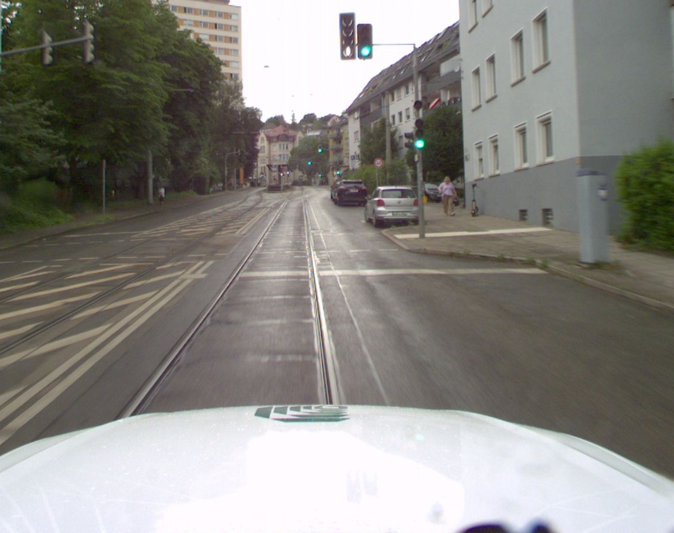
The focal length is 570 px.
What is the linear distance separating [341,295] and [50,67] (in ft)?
41.1

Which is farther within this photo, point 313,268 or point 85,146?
point 85,146

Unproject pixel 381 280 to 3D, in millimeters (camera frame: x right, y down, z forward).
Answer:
(718, 197, 9916)

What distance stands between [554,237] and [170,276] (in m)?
9.75

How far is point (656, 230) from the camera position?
11.7 meters

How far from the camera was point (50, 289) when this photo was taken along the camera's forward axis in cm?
980

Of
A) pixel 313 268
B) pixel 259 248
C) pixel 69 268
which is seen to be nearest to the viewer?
pixel 313 268

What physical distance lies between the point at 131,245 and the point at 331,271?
28.0 ft

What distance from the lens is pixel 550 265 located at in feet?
36.0

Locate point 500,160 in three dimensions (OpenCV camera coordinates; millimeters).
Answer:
(5822, -3858, 20850)

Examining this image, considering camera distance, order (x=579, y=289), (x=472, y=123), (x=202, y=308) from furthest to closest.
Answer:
(x=472, y=123) → (x=579, y=289) → (x=202, y=308)

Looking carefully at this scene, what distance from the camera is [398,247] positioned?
14845mm

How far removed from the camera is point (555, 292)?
8.81 metres

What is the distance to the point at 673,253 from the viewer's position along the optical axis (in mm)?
11407

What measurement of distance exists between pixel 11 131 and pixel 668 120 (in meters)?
21.2

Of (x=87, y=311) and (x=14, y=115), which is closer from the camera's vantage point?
(x=87, y=311)

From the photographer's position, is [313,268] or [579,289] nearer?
[579,289]

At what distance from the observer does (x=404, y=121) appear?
62.8 meters

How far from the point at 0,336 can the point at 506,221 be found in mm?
16702

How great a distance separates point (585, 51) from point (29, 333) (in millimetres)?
14459

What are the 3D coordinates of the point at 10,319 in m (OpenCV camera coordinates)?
(-4.43, 0.69, 7.50)

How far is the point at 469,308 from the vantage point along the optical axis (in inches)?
302

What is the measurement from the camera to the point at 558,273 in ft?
34.5
